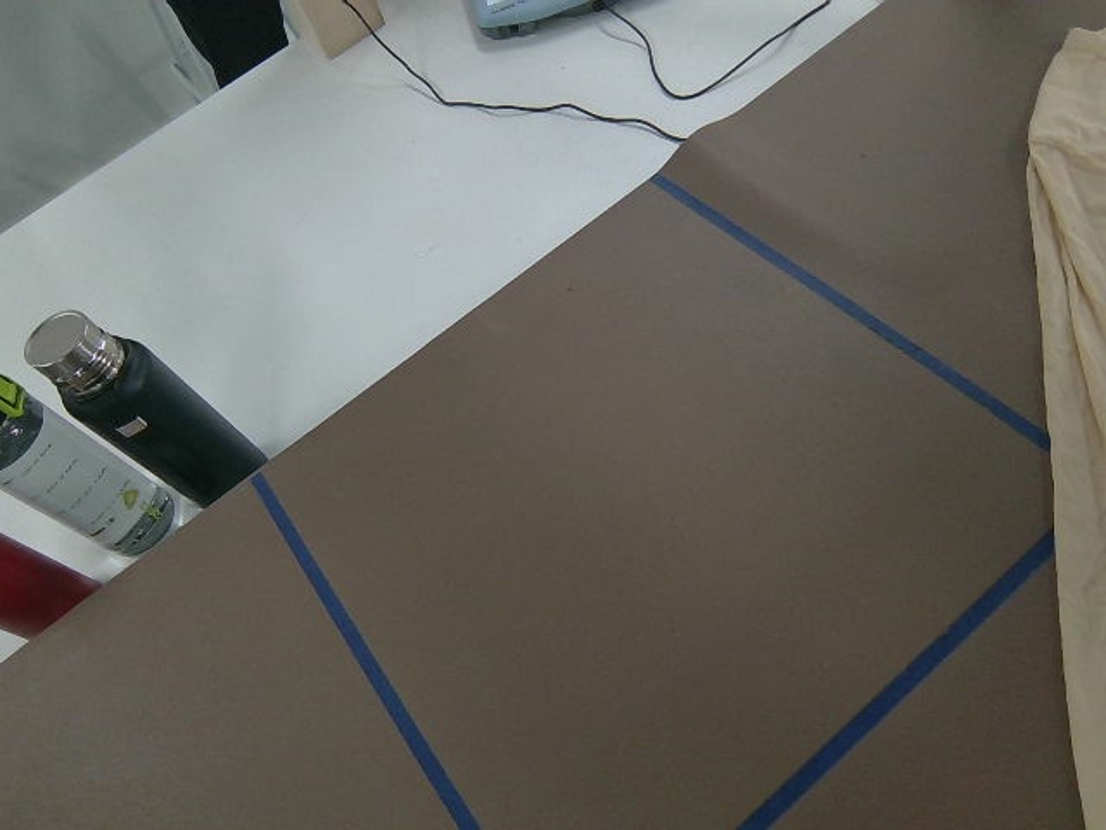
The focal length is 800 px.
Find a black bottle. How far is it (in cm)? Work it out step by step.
Pixel: (116, 388)
Endpoints: (109, 441), (171, 371)
Apparent span = √((171 − 109)² + (441 − 371)²) = 94 px
Real span ≈ 6.6 cm
Depth = focal length × real span ÷ apparent span = 800 × 6.6 ÷ 94 = 56.2 cm
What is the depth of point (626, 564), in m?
0.502
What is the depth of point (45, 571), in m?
0.642
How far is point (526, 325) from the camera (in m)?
0.621
